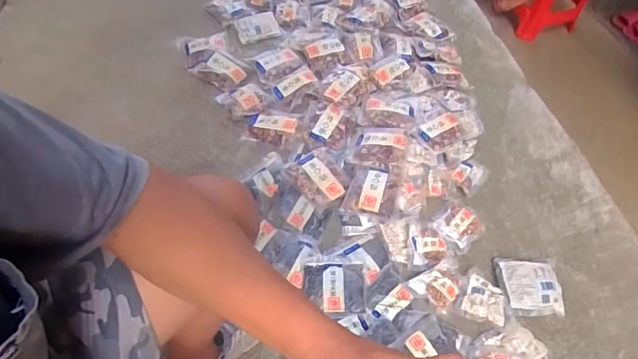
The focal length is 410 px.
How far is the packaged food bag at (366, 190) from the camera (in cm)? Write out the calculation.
Endpoints: (347, 190), (395, 203)
Real span ~ 12.5 cm
Span in pixels = sqrt((395 - 347)**2 + (203 - 190)**2) = 50 px
Distance from the camera = focal length * real span / span in pixels = 410 * 12.5 / 50 = 102.5 cm
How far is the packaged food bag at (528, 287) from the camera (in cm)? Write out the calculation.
Endpoints: (492, 259), (564, 316)
Real span ~ 20.4 cm
Span in pixels = sqrt((564 - 492)**2 + (316 - 259)**2) = 92 px
Distance from the camera = focal length * real span / span in pixels = 410 * 20.4 / 92 = 90.9 cm
